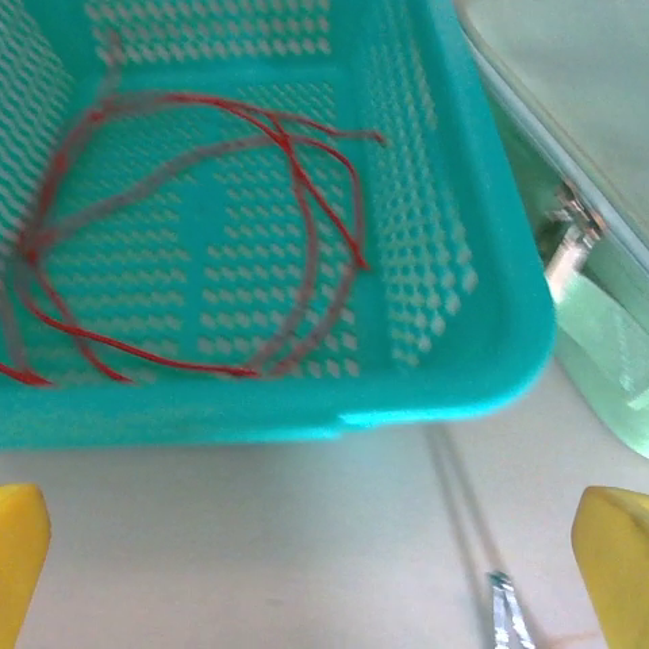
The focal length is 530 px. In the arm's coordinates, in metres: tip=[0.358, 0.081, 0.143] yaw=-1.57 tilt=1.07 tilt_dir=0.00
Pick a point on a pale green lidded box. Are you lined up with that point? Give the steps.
Pale green lidded box: at (630, 203)
Where the gripper would land if it went straight down: (312, 605)
Gap right in the image ≈ 0.118 m
Gap up in the image ≈ 0.122 m
Image right, in the arm's axes = (cos(yaw), sin(yaw)) = (cos(-1.57), sin(-1.57)) = (0.001, -1.000)
Image up, in the arm's axes = (-sin(yaw), cos(yaw)) = (1.000, 0.001)
Move = gap right × image right + gap up × image up = 0.118 × (0.001, -1.000) + 0.122 × (1.000, 0.001) = (0.122, -0.118) m
Target = tip + move = (0.358, 0.081) + (0.122, -0.118) = (0.480, -0.037) m
Distance to move = √(0.122² + (-0.118)²) = 0.170 m
Lined up (within 0.02 m)? 0.170 ≥ 0.02, so no
